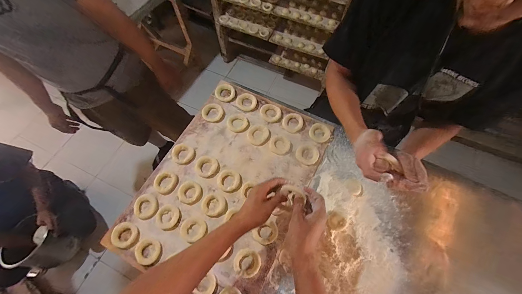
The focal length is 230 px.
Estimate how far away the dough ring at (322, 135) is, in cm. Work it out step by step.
Edges: (308, 132), (331, 133)
True size ≈ 7.3 cm
Size in the image = √((331 − 308)² + (133 − 132)²) = 23 px
Depth = focal length × true size ÷ size in the image = 230 × 7.3 ÷ 23 = 73.0 cm
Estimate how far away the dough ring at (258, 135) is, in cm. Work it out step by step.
Edges: (247, 135), (270, 135)
True size ≈ 7.3 cm
Size in the image = 270 − 247 = 23 px
Depth = focal length × true size ÷ size in the image = 230 × 7.3 ÷ 23 = 73.0 cm
